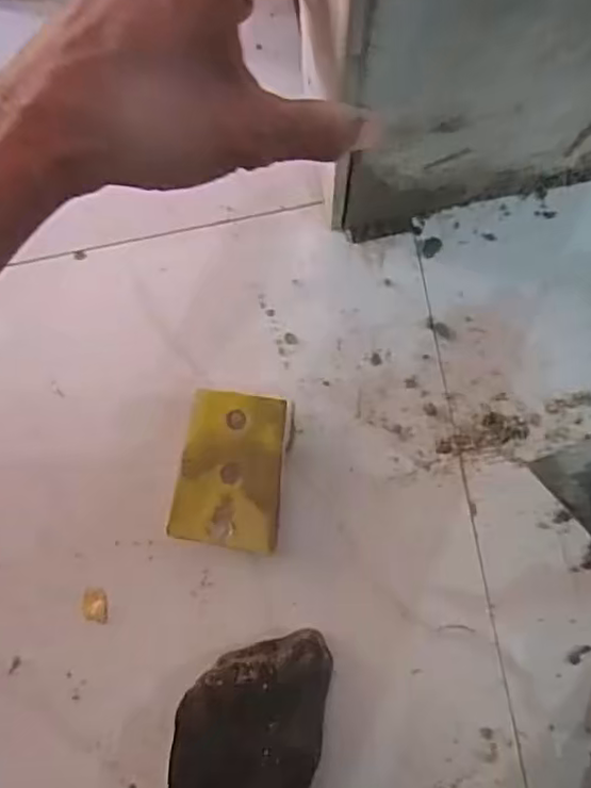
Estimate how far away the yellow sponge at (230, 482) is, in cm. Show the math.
Edge pixels: (242, 392), (220, 546)
Physical span ≈ 11.0 cm
Span in pixels = √((242 - 220)² + (546 - 392)²) = 156 px
Focal length ≈ 670 px
Depth = focal length · physical span / span in pixels = 670 · 11.0 / 156 = 47.2 cm
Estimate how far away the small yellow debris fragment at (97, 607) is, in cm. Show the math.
Edge pixels: (96, 587), (95, 622)
Physical span ≈ 2.6 cm
Span in pixels = √((96 - 95)² + (622 - 587)²) = 35 px
Depth = focal length · physical span / span in pixels = 670 · 2.6 / 35 = 49.8 cm
